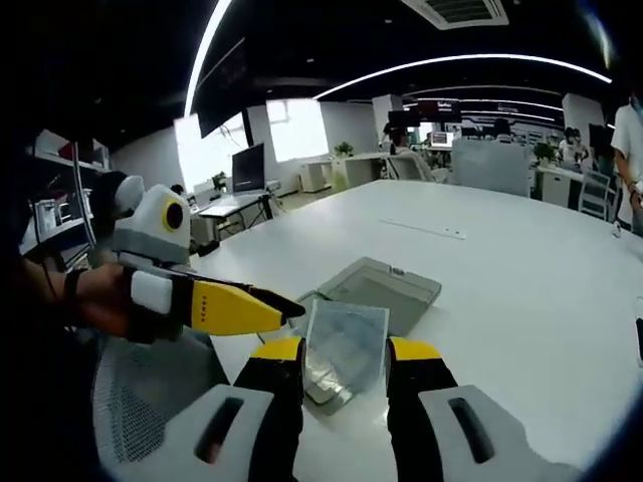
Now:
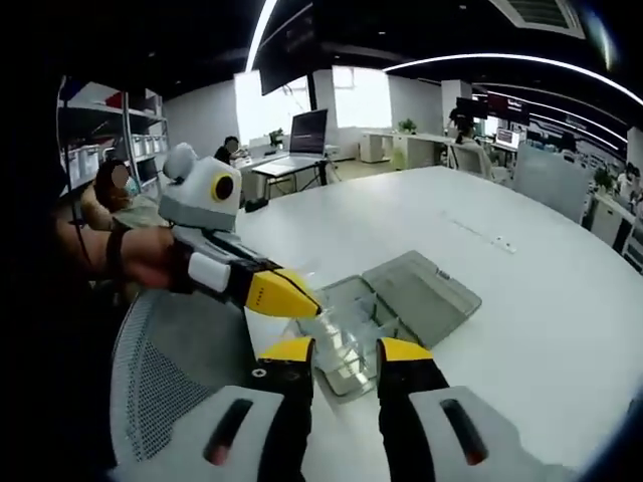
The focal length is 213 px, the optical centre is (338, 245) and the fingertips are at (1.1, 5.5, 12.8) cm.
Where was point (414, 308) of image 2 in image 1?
[374, 308]
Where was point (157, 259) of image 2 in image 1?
[110, 297]
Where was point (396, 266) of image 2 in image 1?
[349, 274]
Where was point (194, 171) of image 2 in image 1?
[143, 199]
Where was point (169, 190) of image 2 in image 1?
[120, 222]
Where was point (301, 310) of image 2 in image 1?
[262, 322]
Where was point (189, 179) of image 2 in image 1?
[139, 208]
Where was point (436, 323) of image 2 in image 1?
[400, 316]
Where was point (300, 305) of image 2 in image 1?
[260, 314]
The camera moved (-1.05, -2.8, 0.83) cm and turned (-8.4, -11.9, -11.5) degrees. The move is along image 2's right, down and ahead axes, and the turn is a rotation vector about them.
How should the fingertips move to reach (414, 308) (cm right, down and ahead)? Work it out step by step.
Match in image 1: (374, 308)
Lens distortion: too large to triangulate
Depth by eye ≈ 26.8 cm
Right of the camera ≈ 10.4 cm
Down from the camera ≈ 8.7 cm
From the fingertips = (right, down, depth) - fingertips = (10.4, 8.7, 26.8) - (1.1, 5.5, 12.8) = (9.3, 3.2, 14.0) cm
Would closing now pinch that exact spot? no
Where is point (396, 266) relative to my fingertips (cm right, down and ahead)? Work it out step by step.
Match in image 1: (349, 274)
Lens distortion: small
Without the rotation = (349, 274) rotated by (8.4, 11.9, 11.5) degrees = (391, 249)
Parallax in y = 249 - 266 = -17 px
Pixels from centre = 249 - 245 = 4 px
Depth = (focal length * move down - pixels from centre * move ahead) / parallax = (213 * (-2.8) - 4 * 0.83) / (-17) = (-596.4 - 3.32) / (-17) = -599.72 / (-17) = 35.3 cm
Right of the camera ≈ 9.9 cm
Down from the camera ≈ 3.7 cm
From the fingertips = (right, down, depth) - fingertips = (9.9, 3.7, 35.3) - (1.1, 5.5, 12.8) = (8.8, -1.8, 22.5) cm
Would closing now pinch that exact spot? no
